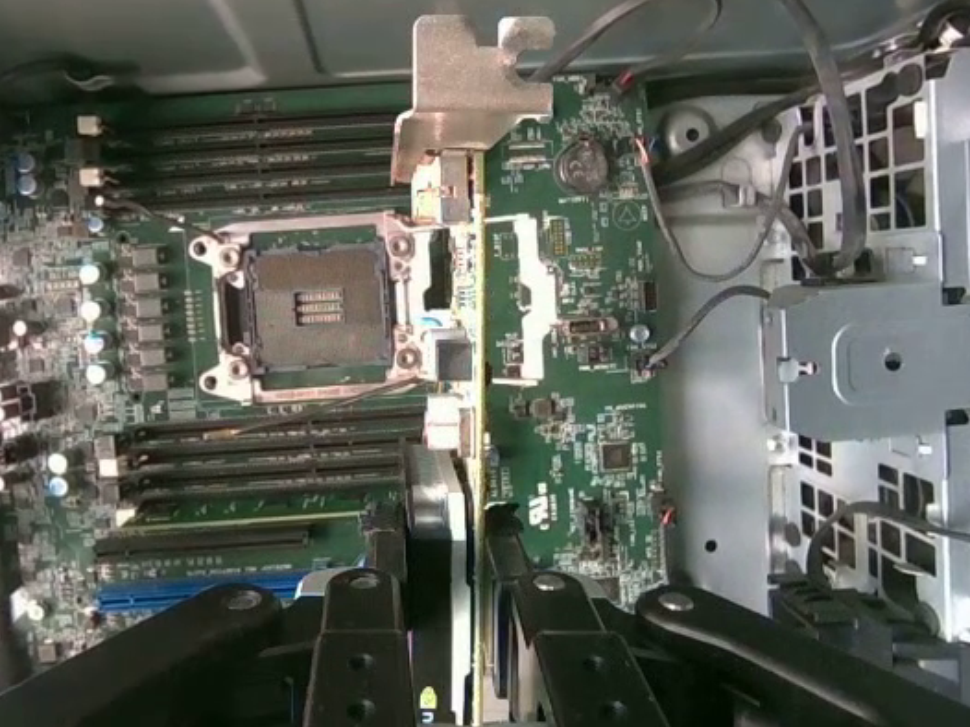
- farther object (the drive cage | the empty CPU socket): empty CPU socket
- object width the empty CPU socket (mm): 85
- sensor-to-motherboard distance (mm): 307
